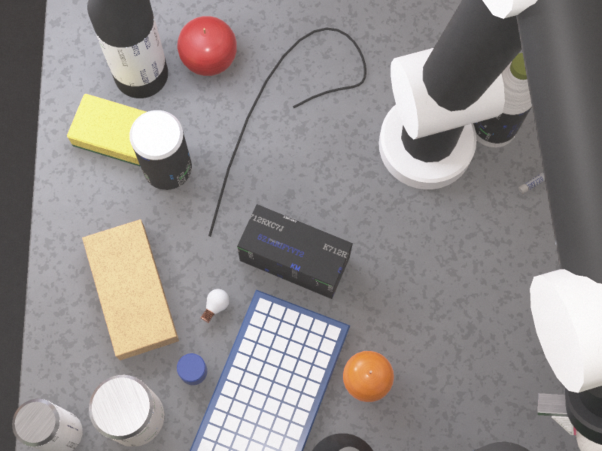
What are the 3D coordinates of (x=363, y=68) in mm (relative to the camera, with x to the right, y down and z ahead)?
(88, -221, 1364)

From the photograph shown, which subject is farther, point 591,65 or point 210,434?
point 210,434

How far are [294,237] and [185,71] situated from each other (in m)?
0.313

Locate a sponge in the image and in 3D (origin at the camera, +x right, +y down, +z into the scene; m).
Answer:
(104, 128), at (-0.261, -0.129, 1.299)

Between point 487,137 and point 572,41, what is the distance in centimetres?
58.4

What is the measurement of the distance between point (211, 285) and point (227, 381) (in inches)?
5.17

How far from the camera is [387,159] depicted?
1.294m

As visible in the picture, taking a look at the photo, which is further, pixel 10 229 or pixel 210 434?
pixel 10 229

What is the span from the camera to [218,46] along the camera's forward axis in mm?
1299

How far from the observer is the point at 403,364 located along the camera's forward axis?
4.084 ft

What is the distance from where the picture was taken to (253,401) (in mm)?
1212

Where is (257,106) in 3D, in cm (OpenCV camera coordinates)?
(-6.0, -16.5, 134.8)

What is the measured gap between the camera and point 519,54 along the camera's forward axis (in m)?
1.168

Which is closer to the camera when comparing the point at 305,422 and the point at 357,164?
the point at 305,422

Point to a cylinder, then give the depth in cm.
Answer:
(192, 369), 120.8 cm

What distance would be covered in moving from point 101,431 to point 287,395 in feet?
0.772

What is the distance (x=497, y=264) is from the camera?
4.216 feet

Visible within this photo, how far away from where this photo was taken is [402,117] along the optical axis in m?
1.182

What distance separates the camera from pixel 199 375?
120.6cm
